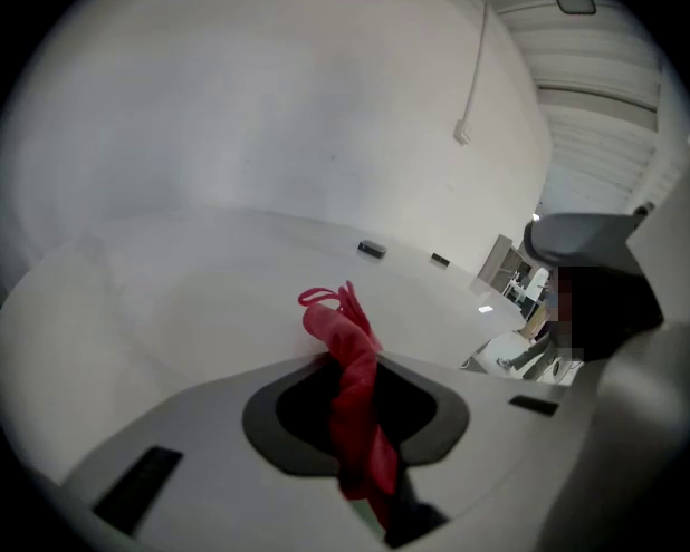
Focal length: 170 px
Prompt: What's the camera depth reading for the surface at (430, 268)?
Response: 17.9 in

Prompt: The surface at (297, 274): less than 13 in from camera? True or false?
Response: True

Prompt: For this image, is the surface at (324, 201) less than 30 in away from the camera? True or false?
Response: True

